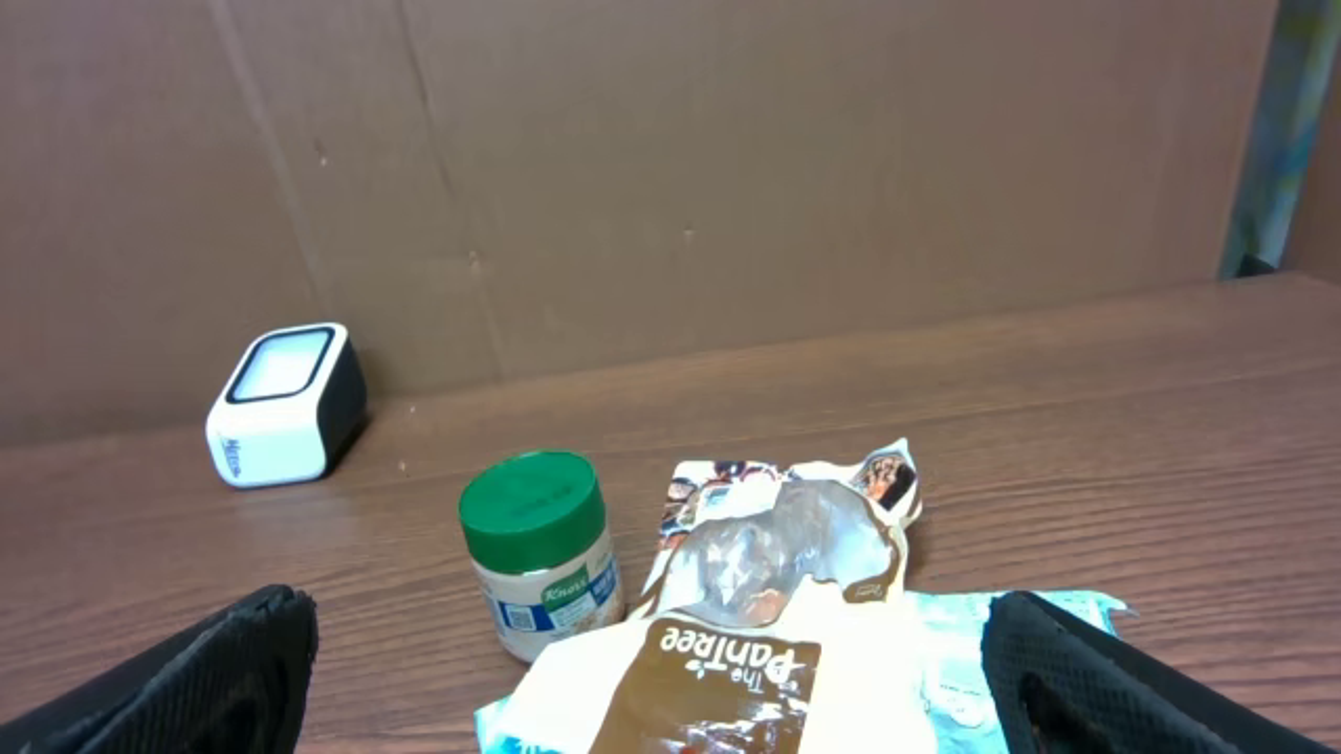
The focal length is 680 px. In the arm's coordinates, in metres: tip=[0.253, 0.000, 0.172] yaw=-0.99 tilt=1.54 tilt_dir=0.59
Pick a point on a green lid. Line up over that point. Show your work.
Green lid: at (533, 505)
Where the gripper would land: below the picture
Gap right in the picture: about -0.076 m
Gap up in the picture: about 0.176 m
Picture right, in the arm's axes = (cos(yaw), sin(yaw)) = (cos(-0.99), sin(-0.99)) = (0.549, -0.836)
Picture up, in the arm's axes = (-sin(yaw), cos(yaw)) = (0.836, 0.549)
Move = gap right * picture right + gap up * picture up = -0.076 * (0.549, -0.836) + 0.176 * (0.836, 0.549) = (0.105, 0.160) m
Goal = tip + move = (0.253, 0.000) + (0.105, 0.160) = (0.358, 0.160) m
Distance to move = sqrt(0.105^2 + 0.160^2) = 0.191 m
Lined up before the move (within 0.02 m)? 0.191 >= 0.02, so no
